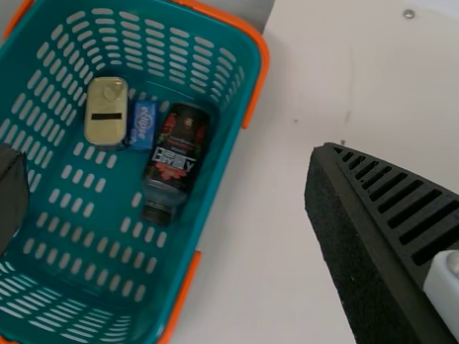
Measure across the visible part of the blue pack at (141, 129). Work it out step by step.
Actual size ≈ 7.5 cm
Edges: (139, 149), (146, 100)
Size in the image = sqrt((146 - 139)^2 + (149 - 100)^2) = 49 px
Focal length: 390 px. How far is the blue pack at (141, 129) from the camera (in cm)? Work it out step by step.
Distance = focal length * actual size / size in the image = 390 * 7.5 / 49 = 59.7 cm
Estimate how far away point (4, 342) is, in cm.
31.2
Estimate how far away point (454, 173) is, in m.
0.429
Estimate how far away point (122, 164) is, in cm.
56.0
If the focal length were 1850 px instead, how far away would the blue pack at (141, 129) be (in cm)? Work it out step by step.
Distance = focal length * actual size / size in the image = 1850 * 7.5 / 49 = 283.2 cm
